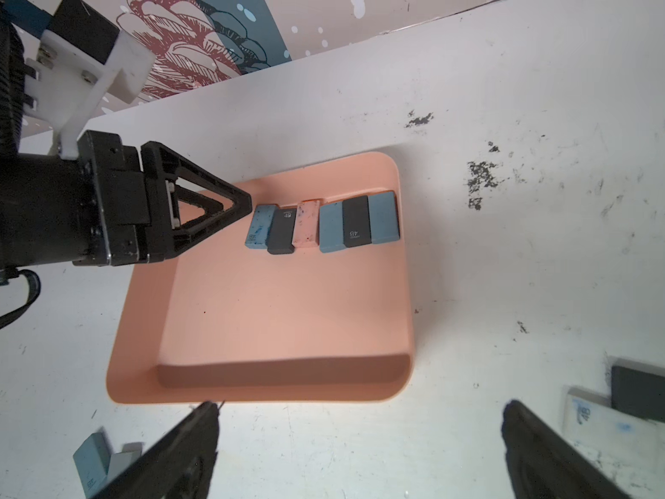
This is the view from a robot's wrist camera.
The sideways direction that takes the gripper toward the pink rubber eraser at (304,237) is left.
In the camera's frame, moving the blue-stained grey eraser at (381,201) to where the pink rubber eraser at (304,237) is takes 2.9 inches to the left, 1.2 inches down and 0.4 inches forward.
